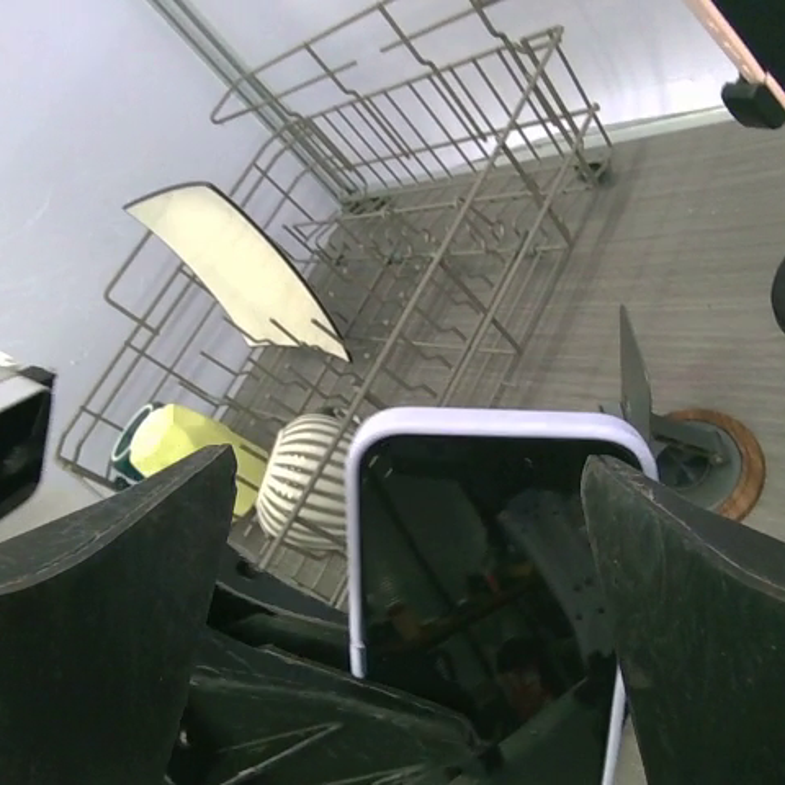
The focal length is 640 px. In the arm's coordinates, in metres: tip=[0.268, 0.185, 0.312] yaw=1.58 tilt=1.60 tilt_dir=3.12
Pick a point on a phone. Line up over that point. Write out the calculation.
Phone: at (478, 609)
Going straight down, the gripper lands at: (423, 483)
Offset right in the image ≈ -0.008 m (as if seen from straight overhead; perspective puts the point's pixel right of the landing spot)
Offset up in the image ≈ -0.016 m
Image right, in the arm's axes = (cos(yaw), sin(yaw)) = (cos(1.58), sin(1.58)) = (-0.009, 1.000)
Image up, in the arm's axes = (-sin(yaw), cos(yaw)) = (-1.000, -0.009)
Move = offset right × image right + offset up × image up = -0.008 × (-0.009, 1.000) + (-0.016) × (-1.000, -0.009) = (0.016, -0.008) m
Goal = tip + move = (0.268, 0.185) + (0.016, -0.008) = (0.284, 0.177) m
Length of the move = √(0.016² + (-0.008)²) = 0.018 m
Already lined up (within 0.02 m)? 0.018 < 0.02, so yes
